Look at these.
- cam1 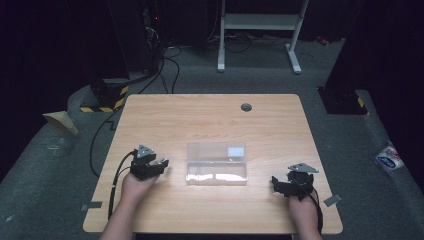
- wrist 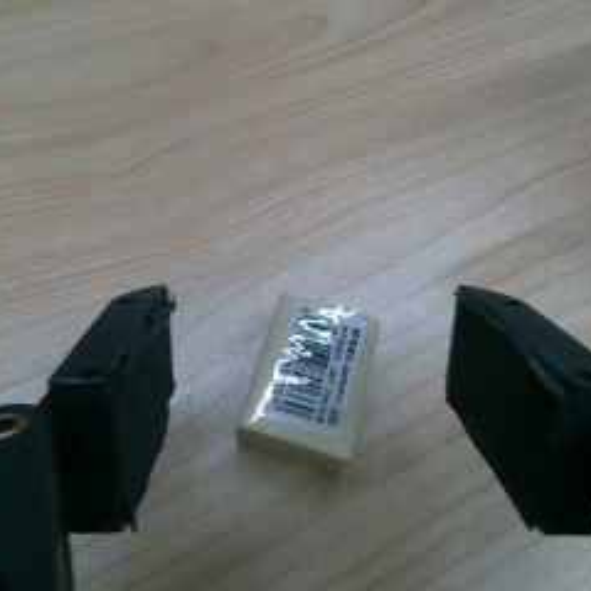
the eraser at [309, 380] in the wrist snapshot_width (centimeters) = 2
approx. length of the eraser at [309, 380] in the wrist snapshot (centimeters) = 3
